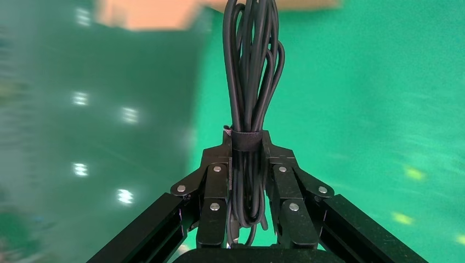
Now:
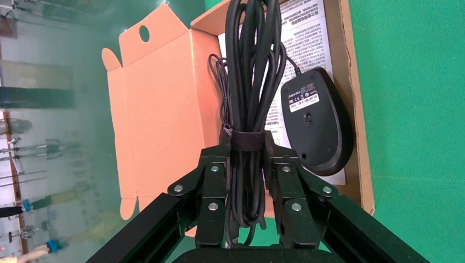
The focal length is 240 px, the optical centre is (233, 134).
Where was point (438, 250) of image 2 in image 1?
[381, 39]
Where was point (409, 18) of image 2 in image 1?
out of view
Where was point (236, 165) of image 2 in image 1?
moved
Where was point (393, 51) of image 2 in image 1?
out of view
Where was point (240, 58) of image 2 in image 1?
moved
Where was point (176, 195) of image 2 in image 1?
on the gripper
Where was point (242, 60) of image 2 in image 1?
moved
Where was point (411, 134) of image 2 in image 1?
out of view
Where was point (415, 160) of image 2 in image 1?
out of view
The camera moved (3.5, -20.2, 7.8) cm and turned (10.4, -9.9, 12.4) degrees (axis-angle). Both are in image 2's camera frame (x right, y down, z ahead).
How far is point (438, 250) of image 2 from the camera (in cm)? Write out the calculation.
Same point in image 1: (381, 39)
Lens distortion: small
With the camera's turn undone = (381, 39) rotated by (-10.4, 9.9, -12.4) degrees = (410, 43)
Parallax in y = 43 - 250 = -207 px
Pixels from centre = 43 - 134 = -91 px
Depth = (focal length · move down - pixels from centre · move ahead) / parallax = (240 · (-20.2) - (-91) · 7.8) / (-207) = (-4848 - (-709.8)) / (-207) = -4138.2 / (-207) = 20.0 cm
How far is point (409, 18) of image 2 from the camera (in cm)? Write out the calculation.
Same point in image 1: out of view, so can't triangulate
Estimated depth ≈ 19.6 cm
